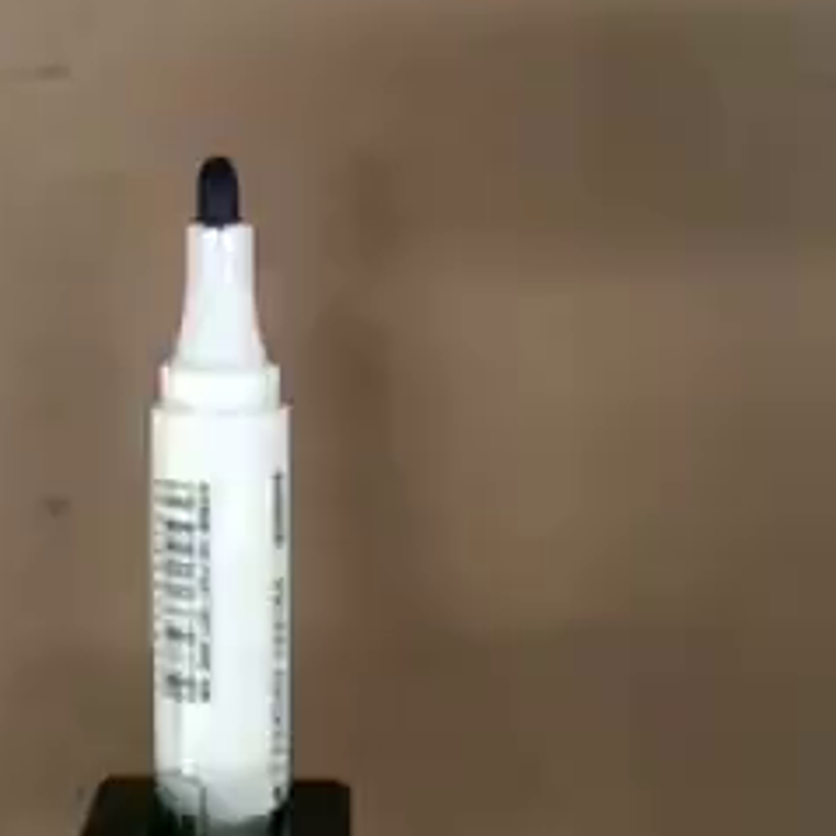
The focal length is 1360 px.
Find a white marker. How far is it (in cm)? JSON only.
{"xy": [218, 414], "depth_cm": 13.5}
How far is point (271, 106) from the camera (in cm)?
17.3
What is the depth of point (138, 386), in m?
0.182
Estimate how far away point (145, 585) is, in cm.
18.9
